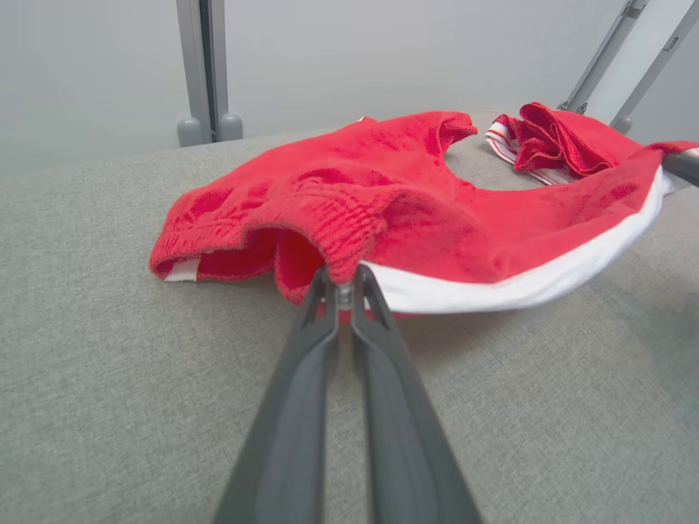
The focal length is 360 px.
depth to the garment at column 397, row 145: 33.1 centimetres.
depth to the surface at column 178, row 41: 51.0 centimetres.
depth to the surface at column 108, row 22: 45.3 centimetres.
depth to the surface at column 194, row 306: 21.3 centimetres.
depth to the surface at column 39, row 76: 46.0 centimetres.
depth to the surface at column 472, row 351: 22.2 centimetres.
